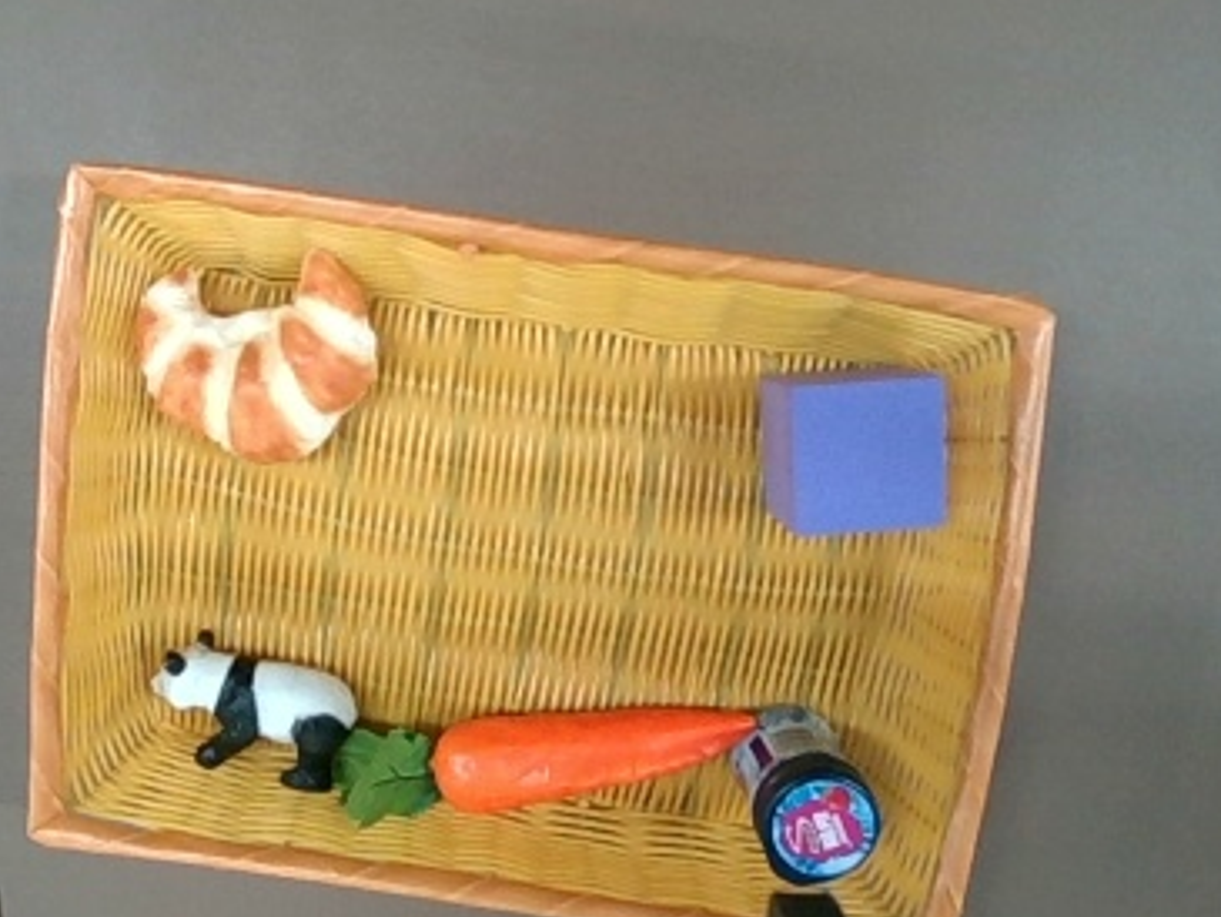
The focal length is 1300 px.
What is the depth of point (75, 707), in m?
0.558
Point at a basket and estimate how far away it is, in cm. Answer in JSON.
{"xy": [533, 530], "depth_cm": 58.3}
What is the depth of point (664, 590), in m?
0.584
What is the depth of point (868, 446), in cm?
50.7
